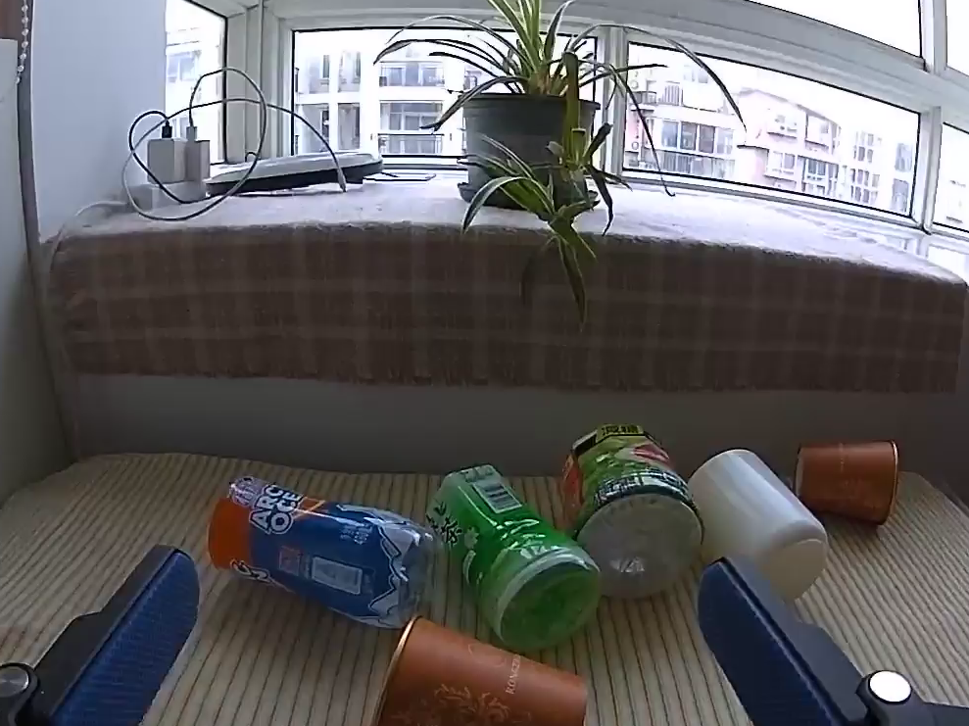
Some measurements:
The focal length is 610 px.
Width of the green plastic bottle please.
5.8 cm
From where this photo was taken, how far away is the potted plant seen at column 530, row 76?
54.7 cm
